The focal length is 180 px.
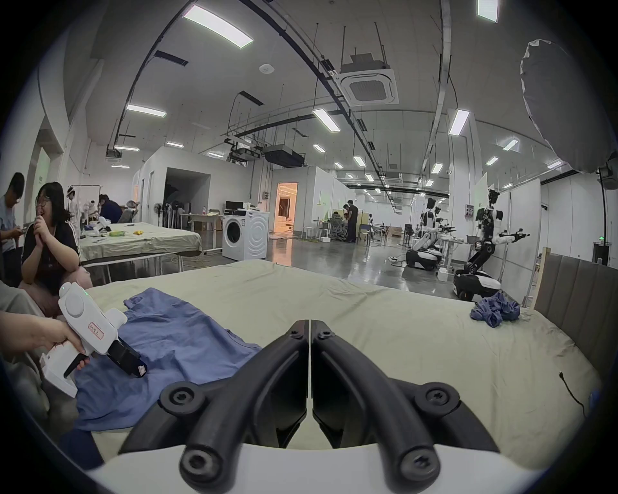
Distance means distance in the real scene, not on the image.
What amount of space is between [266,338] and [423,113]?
25.802ft

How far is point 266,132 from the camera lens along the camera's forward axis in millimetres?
7294

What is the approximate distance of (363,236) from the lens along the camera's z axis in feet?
24.014

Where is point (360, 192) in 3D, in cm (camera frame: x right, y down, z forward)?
(234.4, -249.6, 789.9)

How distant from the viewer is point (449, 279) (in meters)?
2.780

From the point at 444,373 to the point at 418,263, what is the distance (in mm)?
3899

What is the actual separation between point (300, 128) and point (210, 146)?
13.313 feet

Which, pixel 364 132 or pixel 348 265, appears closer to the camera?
pixel 348 265

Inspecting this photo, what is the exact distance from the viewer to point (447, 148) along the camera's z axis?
500.4 cm

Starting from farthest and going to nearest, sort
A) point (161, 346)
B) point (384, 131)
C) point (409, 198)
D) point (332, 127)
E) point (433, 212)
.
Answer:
1. point (409, 198)
2. point (384, 131)
3. point (332, 127)
4. point (433, 212)
5. point (161, 346)

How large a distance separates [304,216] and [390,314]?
7.437m

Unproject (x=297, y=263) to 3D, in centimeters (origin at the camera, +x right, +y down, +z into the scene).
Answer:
(-21.7, 31.2, 342.0)

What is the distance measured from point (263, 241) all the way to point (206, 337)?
2897 mm

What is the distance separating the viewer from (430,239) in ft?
11.863

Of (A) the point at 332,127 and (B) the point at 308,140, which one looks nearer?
(A) the point at 332,127

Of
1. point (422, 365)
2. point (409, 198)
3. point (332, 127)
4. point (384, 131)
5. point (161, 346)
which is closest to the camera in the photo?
point (161, 346)

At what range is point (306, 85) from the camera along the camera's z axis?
4.401 m

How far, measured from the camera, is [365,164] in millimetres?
7955

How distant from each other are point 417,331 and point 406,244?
726.3 cm

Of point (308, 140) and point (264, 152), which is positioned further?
point (308, 140)

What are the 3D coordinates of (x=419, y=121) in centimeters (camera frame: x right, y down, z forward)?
(425.7, -483.1, 510.4)

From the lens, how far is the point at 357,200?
791.2 cm

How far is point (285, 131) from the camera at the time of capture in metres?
7.314
